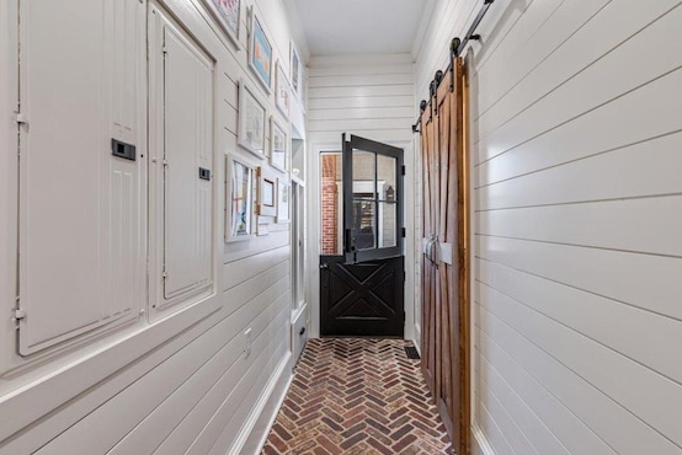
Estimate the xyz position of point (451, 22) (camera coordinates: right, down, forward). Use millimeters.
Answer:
(788, -1465, 2454)

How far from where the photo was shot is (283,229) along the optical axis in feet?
9.34

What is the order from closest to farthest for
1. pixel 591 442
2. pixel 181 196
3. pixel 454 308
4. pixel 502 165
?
pixel 591 442 → pixel 181 196 → pixel 502 165 → pixel 454 308

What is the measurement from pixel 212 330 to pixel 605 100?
5.24 feet

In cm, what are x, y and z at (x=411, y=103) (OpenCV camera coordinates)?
(83, -145, 403)

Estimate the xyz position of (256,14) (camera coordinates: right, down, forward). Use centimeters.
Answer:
(-52, -132, 211)

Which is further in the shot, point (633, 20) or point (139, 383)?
point (139, 383)

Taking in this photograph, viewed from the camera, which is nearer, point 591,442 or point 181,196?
point 591,442

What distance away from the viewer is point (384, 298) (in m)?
4.08

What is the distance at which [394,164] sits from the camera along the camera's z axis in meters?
3.95

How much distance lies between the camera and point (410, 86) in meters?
4.03

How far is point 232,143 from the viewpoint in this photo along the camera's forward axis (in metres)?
1.71

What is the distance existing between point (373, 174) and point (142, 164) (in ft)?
9.37

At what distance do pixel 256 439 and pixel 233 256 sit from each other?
45.2 inches

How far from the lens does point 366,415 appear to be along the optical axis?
248 cm

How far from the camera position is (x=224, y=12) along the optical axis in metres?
1.60

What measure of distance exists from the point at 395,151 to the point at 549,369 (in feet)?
9.97

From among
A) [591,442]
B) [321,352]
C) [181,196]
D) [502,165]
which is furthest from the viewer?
[321,352]

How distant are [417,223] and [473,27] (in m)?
2.29

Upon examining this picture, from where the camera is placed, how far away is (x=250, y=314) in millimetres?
2036

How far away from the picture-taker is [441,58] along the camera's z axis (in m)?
2.77

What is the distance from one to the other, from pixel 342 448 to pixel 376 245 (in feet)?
6.54

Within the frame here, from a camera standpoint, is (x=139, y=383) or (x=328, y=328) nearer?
(x=139, y=383)
